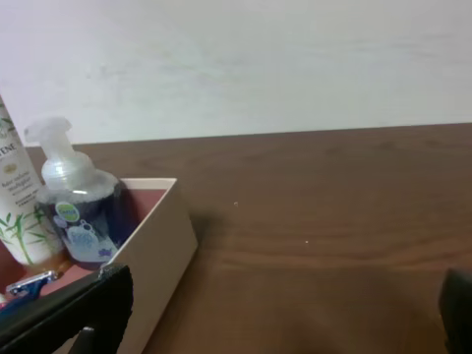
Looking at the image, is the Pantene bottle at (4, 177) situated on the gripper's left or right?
Left.
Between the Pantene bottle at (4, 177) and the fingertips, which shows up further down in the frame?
The fingertips.
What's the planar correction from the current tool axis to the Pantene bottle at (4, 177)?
Left by 0.253 m; down by 0.049 m.
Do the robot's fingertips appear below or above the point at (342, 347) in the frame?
Above.
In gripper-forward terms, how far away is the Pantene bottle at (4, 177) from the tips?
0.185 m.
